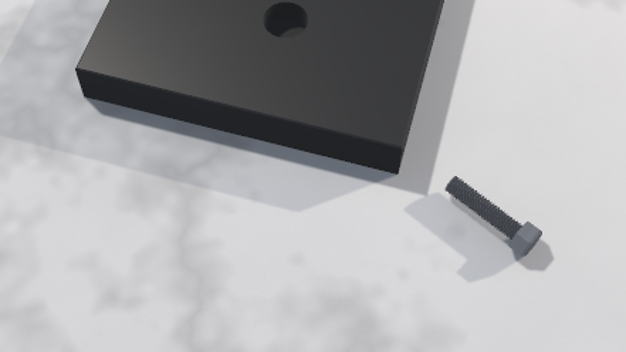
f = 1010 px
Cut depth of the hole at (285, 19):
0.9 cm
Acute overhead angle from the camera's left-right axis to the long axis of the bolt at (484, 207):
42 degrees
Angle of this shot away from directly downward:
29 degrees
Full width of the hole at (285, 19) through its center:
1.5 cm
